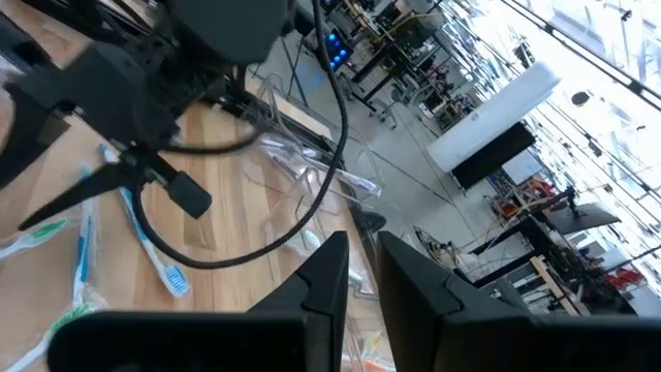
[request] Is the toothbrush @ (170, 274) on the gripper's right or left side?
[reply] left
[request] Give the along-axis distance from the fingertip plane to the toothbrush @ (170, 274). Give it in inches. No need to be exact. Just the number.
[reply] 7
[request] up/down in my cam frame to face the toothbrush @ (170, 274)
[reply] down
